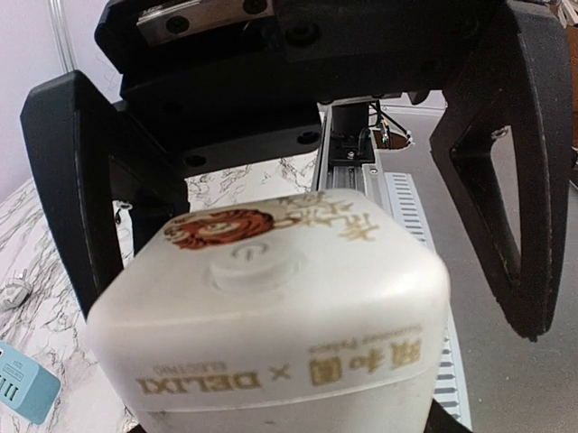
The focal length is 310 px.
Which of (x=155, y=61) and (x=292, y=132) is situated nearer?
(x=155, y=61)

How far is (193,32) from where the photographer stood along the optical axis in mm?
65

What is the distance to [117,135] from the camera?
6.7cm

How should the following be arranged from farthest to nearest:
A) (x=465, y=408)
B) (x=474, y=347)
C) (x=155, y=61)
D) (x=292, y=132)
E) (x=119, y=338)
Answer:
1. (x=474, y=347)
2. (x=465, y=408)
3. (x=292, y=132)
4. (x=155, y=61)
5. (x=119, y=338)

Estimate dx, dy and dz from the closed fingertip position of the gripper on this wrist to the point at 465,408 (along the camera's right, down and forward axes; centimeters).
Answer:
(11.7, 7.5, 6.9)

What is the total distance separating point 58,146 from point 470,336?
0.881 feet

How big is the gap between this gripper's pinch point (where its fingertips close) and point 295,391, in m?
0.062

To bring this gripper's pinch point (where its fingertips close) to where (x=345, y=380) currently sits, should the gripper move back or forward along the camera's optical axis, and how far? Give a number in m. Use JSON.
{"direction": "back", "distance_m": 0.055}

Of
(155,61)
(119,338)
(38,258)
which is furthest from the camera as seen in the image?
(38,258)

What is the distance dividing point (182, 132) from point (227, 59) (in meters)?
0.033

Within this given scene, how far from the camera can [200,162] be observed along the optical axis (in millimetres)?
102

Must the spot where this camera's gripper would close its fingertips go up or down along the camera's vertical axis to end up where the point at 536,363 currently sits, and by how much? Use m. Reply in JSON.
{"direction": "down", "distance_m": 0.059}

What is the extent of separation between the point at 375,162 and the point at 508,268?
15.01 inches

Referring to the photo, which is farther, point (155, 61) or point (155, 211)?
point (155, 211)

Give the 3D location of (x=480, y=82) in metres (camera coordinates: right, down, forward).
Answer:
(0.049, -0.037, 0.065)

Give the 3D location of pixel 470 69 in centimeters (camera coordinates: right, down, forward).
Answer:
(4.9, -4.3, 6.8)

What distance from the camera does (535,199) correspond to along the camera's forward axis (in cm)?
5.4

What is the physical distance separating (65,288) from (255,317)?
356 mm

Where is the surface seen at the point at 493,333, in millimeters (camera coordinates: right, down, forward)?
(164, 91, 204)

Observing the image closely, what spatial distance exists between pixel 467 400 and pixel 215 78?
0.772 ft

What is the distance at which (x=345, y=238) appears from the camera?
0.050 metres

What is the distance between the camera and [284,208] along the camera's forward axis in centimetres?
6.6

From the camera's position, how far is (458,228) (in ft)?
1.009

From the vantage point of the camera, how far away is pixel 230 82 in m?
0.076

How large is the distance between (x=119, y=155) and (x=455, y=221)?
1.112ft

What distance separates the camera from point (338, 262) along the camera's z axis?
0.146ft

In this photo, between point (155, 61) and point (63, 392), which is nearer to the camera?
point (155, 61)
